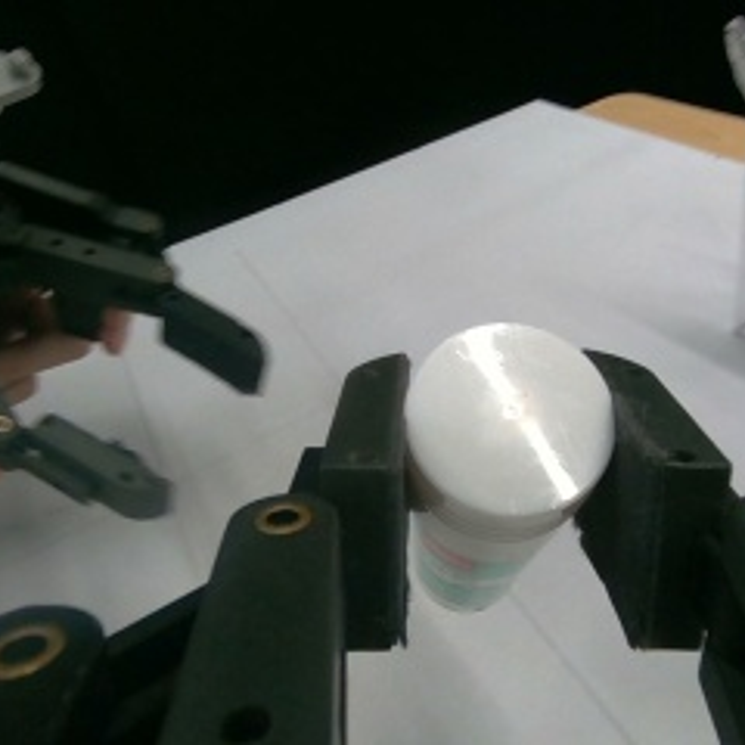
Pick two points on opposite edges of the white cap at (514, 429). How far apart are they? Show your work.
True size ≈ 2.7 cm
Endpoints: (408, 429), (613, 429)
Size in pixels = 613 − 408 = 205 px
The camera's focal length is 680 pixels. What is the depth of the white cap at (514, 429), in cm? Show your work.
Distance = focal length × true size ÷ size in pixels = 680 × 2.7 ÷ 205 = 9.0 cm
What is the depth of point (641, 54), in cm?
132.7
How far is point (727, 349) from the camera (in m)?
0.30
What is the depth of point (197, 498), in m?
0.29
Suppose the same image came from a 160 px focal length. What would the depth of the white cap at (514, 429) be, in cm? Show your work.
Distance = focal length × true size ÷ size in pixels = 160 × 2.7 ÷ 205 = 2.1 cm
